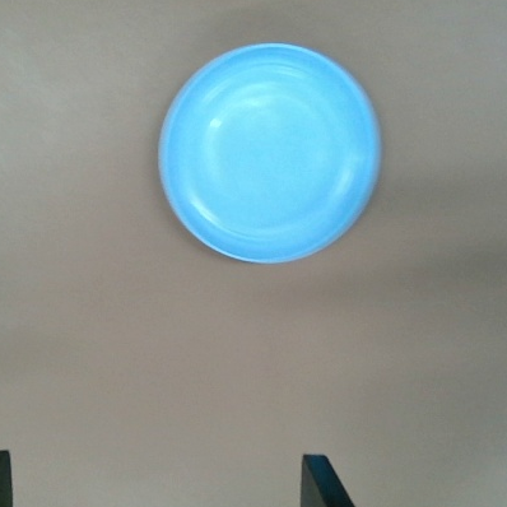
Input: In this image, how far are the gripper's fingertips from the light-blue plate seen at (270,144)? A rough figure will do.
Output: The fingertips are 15 in from the light-blue plate seen at (270,144).
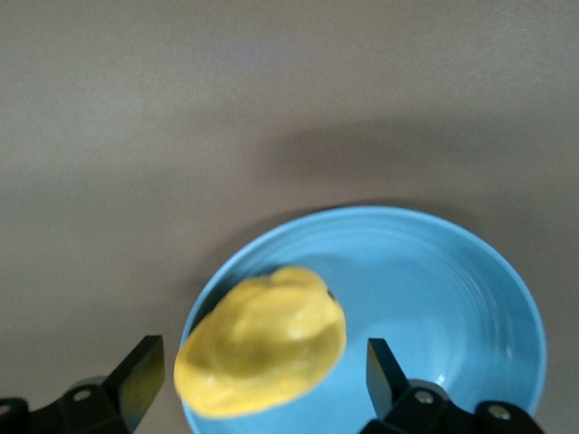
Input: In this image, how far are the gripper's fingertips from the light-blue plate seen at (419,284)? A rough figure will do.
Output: The fingertips are 4 in from the light-blue plate seen at (419,284).
